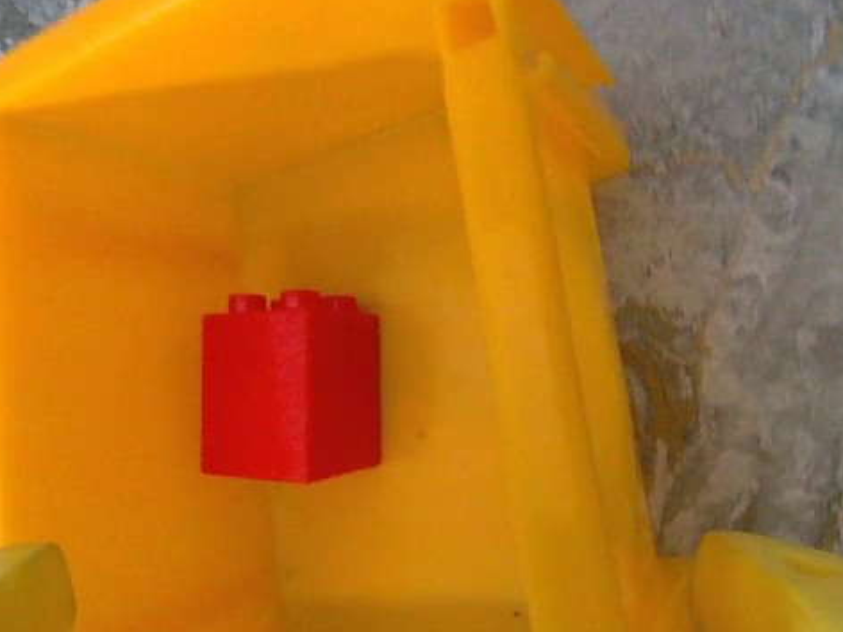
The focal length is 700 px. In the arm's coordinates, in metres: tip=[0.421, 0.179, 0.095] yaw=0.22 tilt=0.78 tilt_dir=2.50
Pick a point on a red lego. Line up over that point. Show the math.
Red lego: at (290, 368)
Going straight down, the gripper lands at: (561, 498)
Offset right in the picture ≈ -0.050 m
Offset up in the picture ≈ 0.030 m
Picture right, in the arm's axes = (cos(yaw), sin(yaw)) = (cos(0.22), sin(0.22)) = (0.976, 0.218)
Picture up, in the arm's axes = (-sin(yaw), cos(yaw)) = (-0.218, 0.976)
Move = offset right * picture right + offset up * picture up = -0.050 * (0.976, 0.218) + 0.030 * (-0.218, 0.976) = (-0.055, 0.018) m
Target = tip + move = (0.421, 0.179) + (-0.055, 0.018) = (0.366, 0.197) m
Length of the move = sqrt((-0.055)^2 + 0.018^2) = 0.058 m
Lined up to begin with (within 0.02 m)? 0.058 >= 0.02, so no
